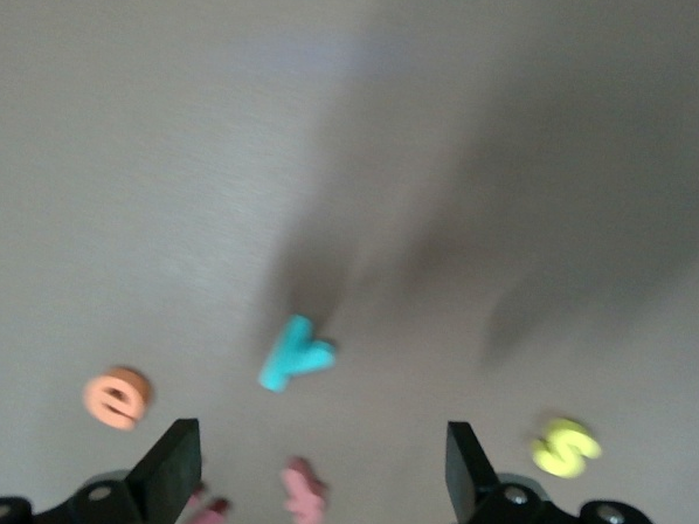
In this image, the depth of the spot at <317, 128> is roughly 177 millimeters.
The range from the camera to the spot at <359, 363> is 202 millimeters.
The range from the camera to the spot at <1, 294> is 207 millimeters.
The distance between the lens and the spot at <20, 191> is 194 millimeters.
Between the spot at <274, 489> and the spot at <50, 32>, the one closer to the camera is the spot at <50, 32>.
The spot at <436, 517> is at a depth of 221 millimeters.
